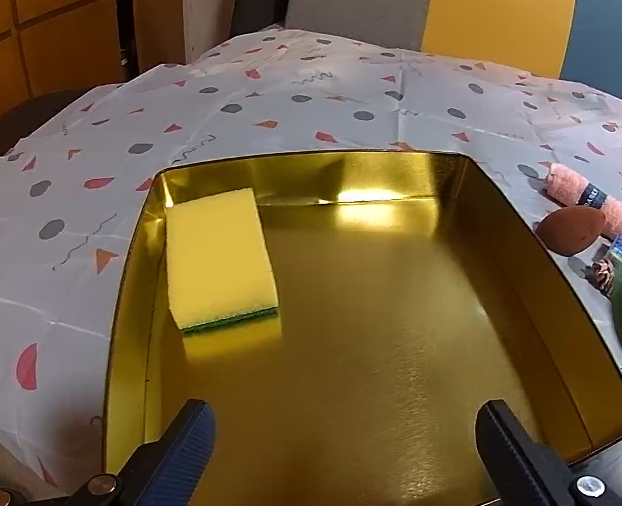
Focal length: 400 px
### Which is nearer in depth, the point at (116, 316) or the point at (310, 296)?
The point at (116, 316)

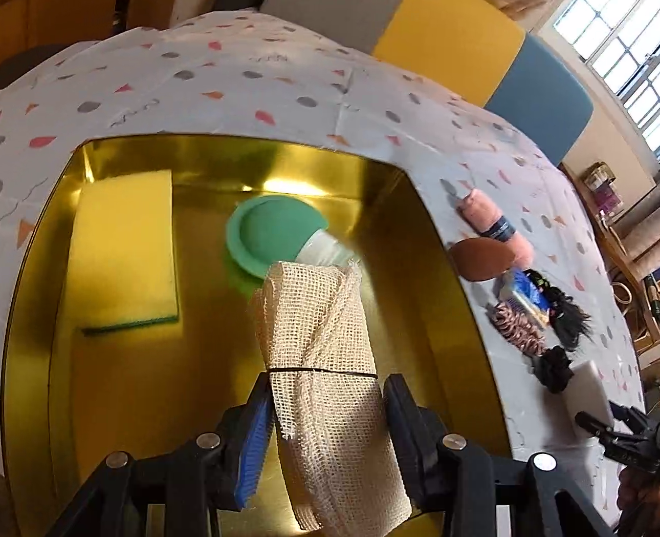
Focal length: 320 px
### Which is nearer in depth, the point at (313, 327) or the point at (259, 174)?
The point at (313, 327)

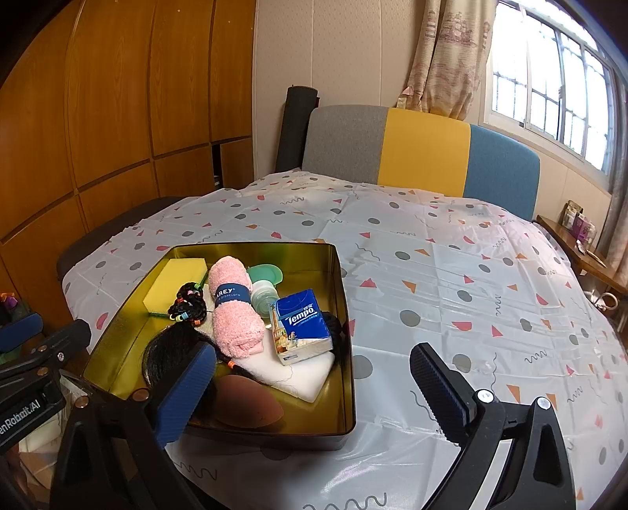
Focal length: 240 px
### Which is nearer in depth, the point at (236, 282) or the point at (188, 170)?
The point at (236, 282)

